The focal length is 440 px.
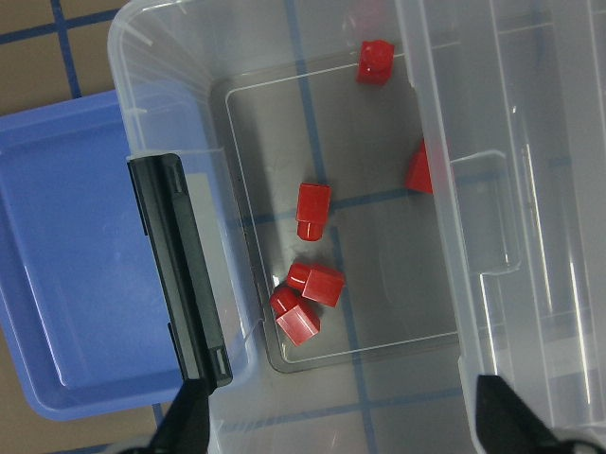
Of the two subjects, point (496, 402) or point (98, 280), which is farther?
point (98, 280)

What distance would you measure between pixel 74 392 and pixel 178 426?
0.470 metres

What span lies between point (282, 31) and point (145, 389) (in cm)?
39.9

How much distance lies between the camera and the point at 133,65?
29.8cm

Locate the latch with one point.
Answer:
[181,274]

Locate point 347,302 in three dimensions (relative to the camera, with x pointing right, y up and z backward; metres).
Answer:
(0.047, -0.081, -0.482)

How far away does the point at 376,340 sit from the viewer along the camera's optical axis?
488 mm

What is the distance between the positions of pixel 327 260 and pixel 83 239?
0.267 metres

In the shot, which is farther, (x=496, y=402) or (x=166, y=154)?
(x=166, y=154)

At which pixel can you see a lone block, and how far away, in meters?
(312,211), 0.430 meters

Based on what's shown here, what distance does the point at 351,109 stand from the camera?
0.453 metres

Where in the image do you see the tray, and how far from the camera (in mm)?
(66, 285), 487 mm

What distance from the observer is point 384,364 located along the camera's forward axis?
19.36 inches

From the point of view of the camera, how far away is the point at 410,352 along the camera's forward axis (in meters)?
0.489

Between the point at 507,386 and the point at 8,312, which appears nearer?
the point at 507,386

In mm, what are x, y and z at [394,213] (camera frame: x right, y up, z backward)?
(95, 17, -468)

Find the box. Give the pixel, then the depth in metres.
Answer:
(171, 43), 0.331 metres

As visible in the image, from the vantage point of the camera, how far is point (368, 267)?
1.562 feet

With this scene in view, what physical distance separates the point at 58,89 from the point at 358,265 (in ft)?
1.203

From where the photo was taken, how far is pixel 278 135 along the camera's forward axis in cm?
45.9

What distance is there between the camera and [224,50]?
38.4 cm
